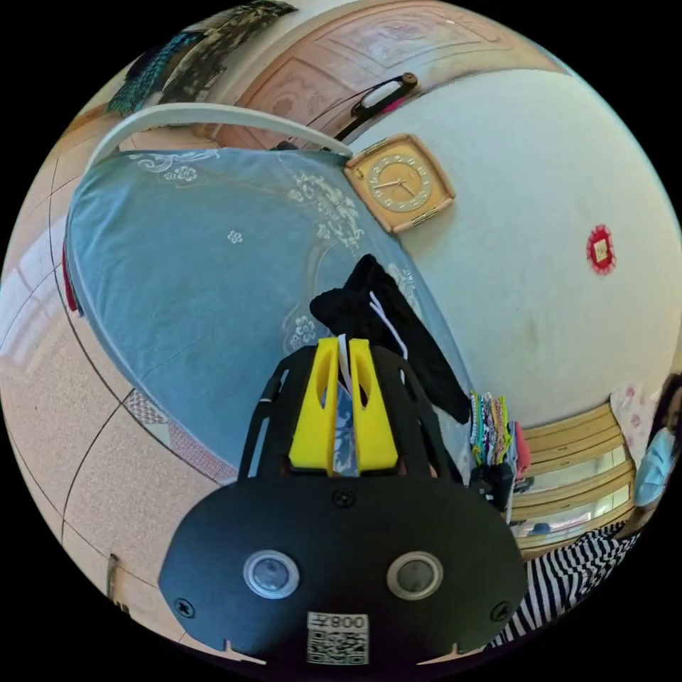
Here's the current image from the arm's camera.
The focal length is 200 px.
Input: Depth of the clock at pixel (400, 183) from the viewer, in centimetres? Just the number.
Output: 64.7
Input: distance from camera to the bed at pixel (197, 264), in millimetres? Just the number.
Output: 191
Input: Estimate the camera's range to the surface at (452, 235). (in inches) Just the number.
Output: 30.0
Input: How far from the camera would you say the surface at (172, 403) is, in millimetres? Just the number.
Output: 146
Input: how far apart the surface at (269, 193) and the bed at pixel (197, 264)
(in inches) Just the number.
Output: 9.4
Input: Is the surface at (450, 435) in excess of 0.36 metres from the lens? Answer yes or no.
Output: Yes.
